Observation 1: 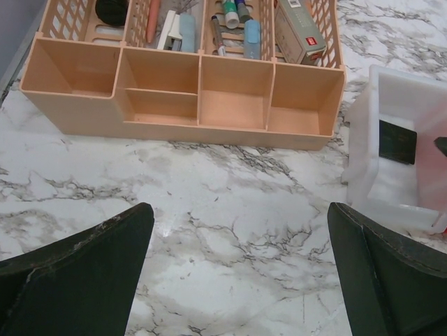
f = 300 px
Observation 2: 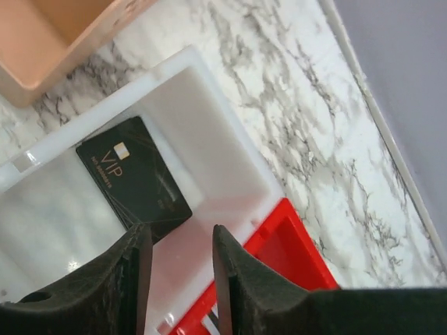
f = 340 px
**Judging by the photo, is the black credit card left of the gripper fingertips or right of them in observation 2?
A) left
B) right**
A

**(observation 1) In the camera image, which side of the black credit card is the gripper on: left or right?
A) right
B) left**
B

